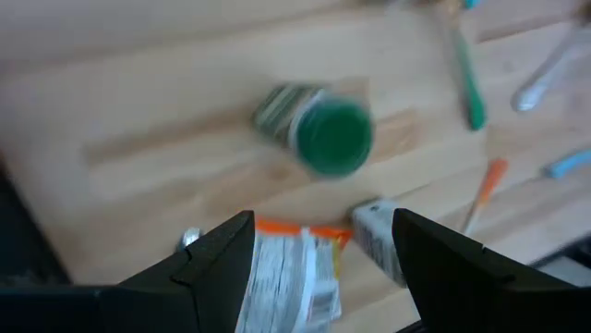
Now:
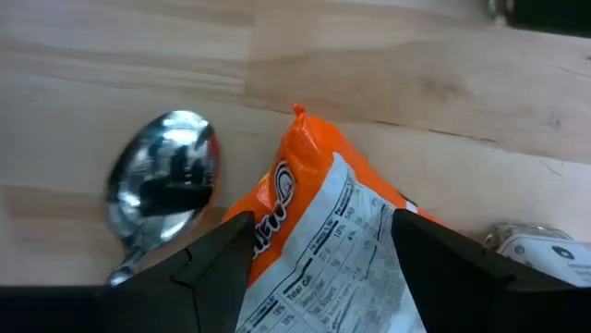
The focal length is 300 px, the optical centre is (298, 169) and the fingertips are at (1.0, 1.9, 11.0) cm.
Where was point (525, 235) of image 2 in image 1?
[359, 208]
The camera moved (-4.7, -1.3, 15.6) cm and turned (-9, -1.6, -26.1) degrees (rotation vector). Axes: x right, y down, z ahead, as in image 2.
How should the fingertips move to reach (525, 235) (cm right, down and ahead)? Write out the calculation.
Same point in image 1: (359, 208)
Lens distortion: small
Without the rotation = (359, 208) rotated by (9, 1.6, 26.1) degrees = (354, 187)
Disparity in x = 354 - 525 = -171 px
Pixels from centre = 354 - 298 = 56 px
Depth = (focal length · move right - pixels from centre · move ahead) / disparity = (300 · (-4.7) - 56 · 15.6) / (-171) = (-1410 - 873.6) / (-171) = -2283.6 / (-171) = 13.4 cm
Right of the camera ≈ 10.3 cm
Down from the camera ≈ 3.0 cm
From the fingertips = (right, down, depth) - fingertips = (10.3, 3.0, 13.4) - (1.0, 1.9, 11.0) = (9.3, 1.1, 2.4) cm
Between the fingers? no
